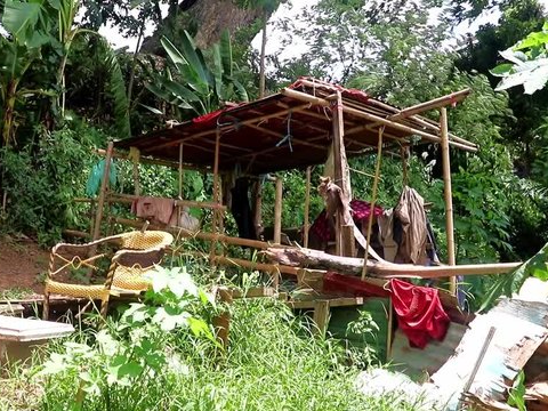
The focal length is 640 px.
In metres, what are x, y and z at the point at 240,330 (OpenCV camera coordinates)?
(-0.20, 0.74, 3.81)

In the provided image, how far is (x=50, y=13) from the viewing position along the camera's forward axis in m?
8.25

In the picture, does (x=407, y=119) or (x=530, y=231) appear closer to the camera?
(x=407, y=119)

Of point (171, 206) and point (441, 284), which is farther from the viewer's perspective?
point (171, 206)

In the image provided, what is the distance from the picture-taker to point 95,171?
817 cm

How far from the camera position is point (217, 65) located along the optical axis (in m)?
9.94

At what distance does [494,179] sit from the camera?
26.7 feet

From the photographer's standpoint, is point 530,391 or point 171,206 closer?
point 530,391

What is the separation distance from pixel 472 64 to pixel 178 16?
19.4 feet

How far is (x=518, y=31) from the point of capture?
1232cm

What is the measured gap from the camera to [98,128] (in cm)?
1072

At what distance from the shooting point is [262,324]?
3.87 metres

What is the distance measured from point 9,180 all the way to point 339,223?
549cm

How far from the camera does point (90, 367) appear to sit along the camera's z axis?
9.15 feet

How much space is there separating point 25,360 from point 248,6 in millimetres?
8733

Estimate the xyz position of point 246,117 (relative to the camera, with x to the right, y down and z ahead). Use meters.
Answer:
(-0.26, -0.82, 5.95)

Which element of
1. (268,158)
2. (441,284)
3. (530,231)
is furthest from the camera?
(530,231)

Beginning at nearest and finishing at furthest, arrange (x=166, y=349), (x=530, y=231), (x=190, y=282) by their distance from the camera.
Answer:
1. (x=190, y=282)
2. (x=166, y=349)
3. (x=530, y=231)

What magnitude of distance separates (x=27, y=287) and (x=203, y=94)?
4.08 meters

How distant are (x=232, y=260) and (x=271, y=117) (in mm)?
1339

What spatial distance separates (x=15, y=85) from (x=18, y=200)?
1520 millimetres

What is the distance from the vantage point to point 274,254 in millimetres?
4163

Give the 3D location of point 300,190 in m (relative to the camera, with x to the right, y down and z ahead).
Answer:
(0.46, -0.26, 11.08)
